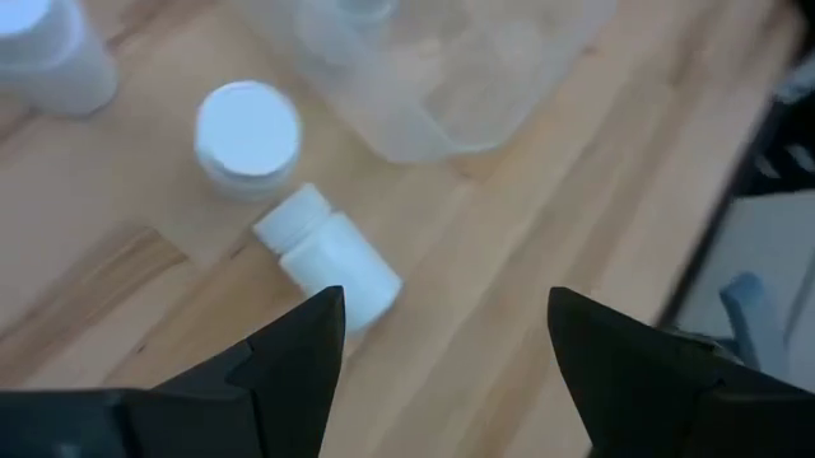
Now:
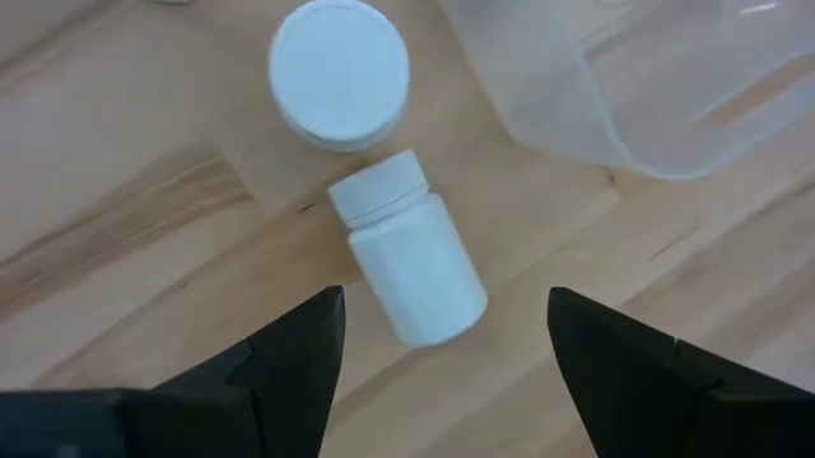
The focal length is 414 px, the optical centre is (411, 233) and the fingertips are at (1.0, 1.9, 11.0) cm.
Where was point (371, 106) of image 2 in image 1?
[279, 146]
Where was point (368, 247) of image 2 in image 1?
[300, 261]
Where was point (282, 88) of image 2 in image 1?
[213, 146]
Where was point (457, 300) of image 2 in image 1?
[377, 287]
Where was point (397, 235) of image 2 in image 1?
[319, 246]
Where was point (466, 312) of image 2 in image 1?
[386, 294]
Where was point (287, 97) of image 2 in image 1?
[218, 151]
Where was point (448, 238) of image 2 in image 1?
[358, 237]
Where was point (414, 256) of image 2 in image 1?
[337, 257]
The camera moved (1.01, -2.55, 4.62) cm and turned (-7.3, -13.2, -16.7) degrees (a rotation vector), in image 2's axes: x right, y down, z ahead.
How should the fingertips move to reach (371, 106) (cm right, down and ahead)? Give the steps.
Same point in image 1: (279, 146)
Lens distortion: small
Without the rotation = (279, 146) rotated by (7.3, 13.2, 16.7) degrees = (412, 73)
Shift in x = 412 - 371 = 41 px
Pixels from centre = 412 - 411 = 1 px
Depth = (focal length * move right - pixels from centre * move ahead) / shift = (414 * 1.01 - 1 * 4.62) / 41 = (418.14 - 4.62) / 41 = 413.52 / 41 = 10.1 cm
Right of the camera = (x - centre x) * depth / focal length = (371 - 411) * 10.1 / 414 = -1.0 cm
Down from the camera = (y - centre y) * depth / focal length = (106 - 233) * 10.1 / 414 = -3.1 cm
From the fingertips = (right, down, depth) - fingertips = (-1.0, -3.1, 10.1) - (1.0, 1.9, 11.0) = (-2.0, -5.0, -0.9) cm
Between the fingers? no
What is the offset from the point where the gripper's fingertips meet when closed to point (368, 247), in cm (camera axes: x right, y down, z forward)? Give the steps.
Same point in image 1: (300, 261)
Lens distortion: small
Without the rotation = (300, 261) rotated by (7.3, 13.2, 16.7) degrees = (401, 190)
Shift in y = 190 - 247 = -57 px
Pixels from centre = 190 - 233 = -43 px
Depth = (focal length * move down - pixels from centre * move ahead) / shift = (414 * (-2.55) - (-43) * 4.62) / (-57) = (-1055.7 - (-198.66)) / (-57) = -857.04 / (-57) = 15.0 cm
Right of the camera = (x - centre x) * depth / focal length = (368 - 411) * 15.0 / 414 = -1.6 cm
Down from the camera = (y - centre y) * depth / focal length = (247 - 233) * 15.0 / 414 = 0.5 cm
From the fingertips = (right, down, depth) - fingertips = (-1.6, 0.5, 15.0) - (1.0, 1.9, 11.0) = (-2.6, -1.4, 4.0) cm
Between the fingers? no
